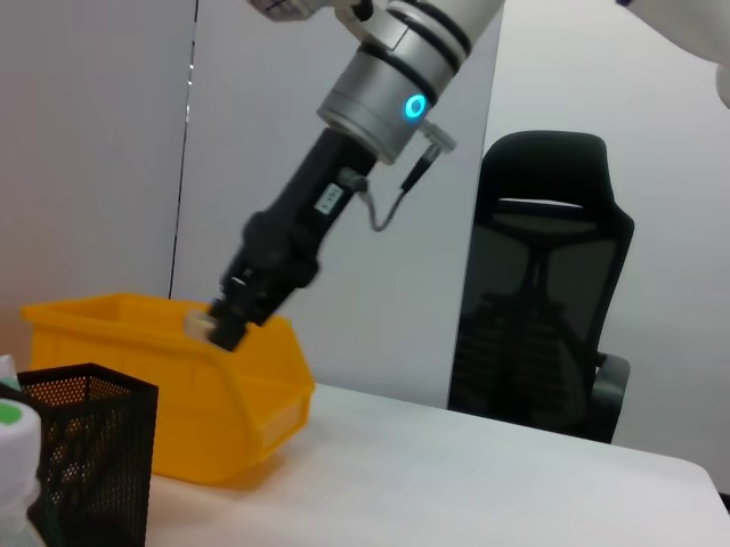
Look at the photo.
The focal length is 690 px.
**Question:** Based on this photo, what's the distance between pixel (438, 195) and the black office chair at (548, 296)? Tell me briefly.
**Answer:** Around 1.09m, point to point.

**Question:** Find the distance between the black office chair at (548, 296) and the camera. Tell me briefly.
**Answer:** Roughly 1.88m from the viewpoint.

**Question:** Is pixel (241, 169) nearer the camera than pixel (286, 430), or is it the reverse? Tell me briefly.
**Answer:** Pixel (286, 430), by the look of it.

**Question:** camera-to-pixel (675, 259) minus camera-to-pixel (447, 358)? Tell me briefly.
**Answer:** Close to 1.63m.

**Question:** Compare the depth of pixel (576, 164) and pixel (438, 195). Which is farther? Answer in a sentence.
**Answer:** Pixel (576, 164) is farther.

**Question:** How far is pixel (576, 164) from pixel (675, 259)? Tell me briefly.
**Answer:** 0.93m

